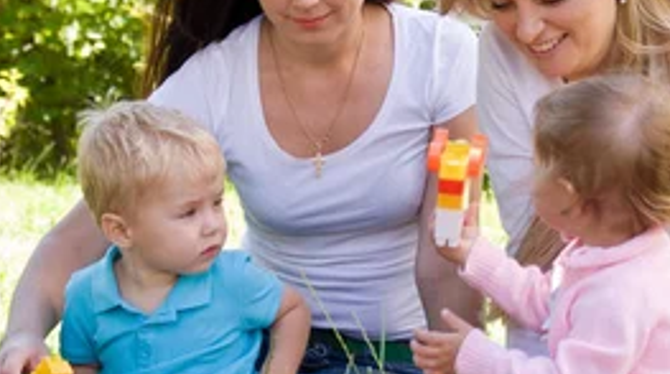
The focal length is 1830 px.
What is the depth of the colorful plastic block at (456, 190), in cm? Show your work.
Edge pixels: (445, 131), (445, 248)
Actual span ≈ 21.8 cm
Span in the image = 248 - 131 = 117 px
Depth = focal length * actual span / span in the image = 1830 * 21.8 / 117 = 341.0 cm
